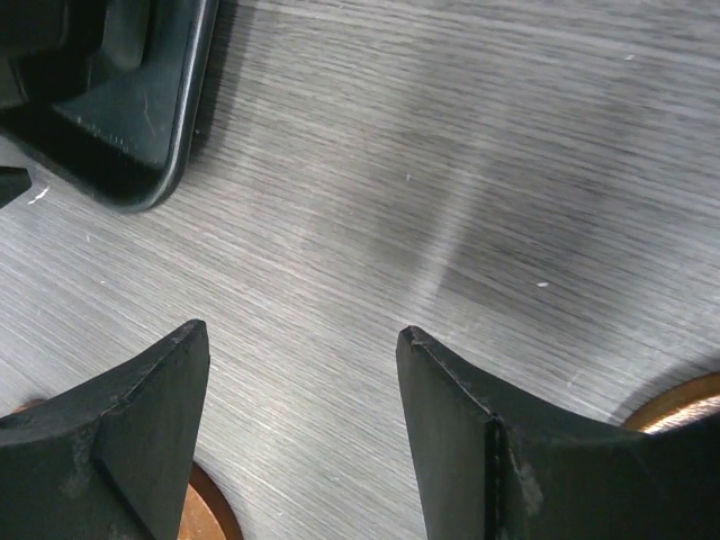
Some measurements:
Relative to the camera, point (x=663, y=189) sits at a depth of 135 millimetres.
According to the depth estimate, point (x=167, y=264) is 223 millimetres from the camera.
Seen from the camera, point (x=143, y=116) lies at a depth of 200 millimetres.
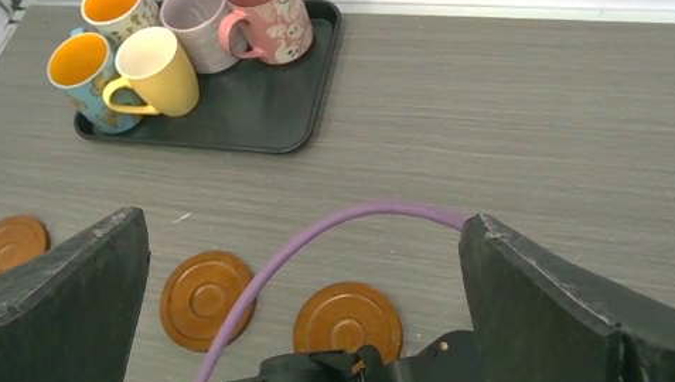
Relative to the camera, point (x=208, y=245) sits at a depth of 710 millimetres.
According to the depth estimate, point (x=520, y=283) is 110 millimetres from the camera.
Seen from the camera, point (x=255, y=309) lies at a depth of 664 millimetres.
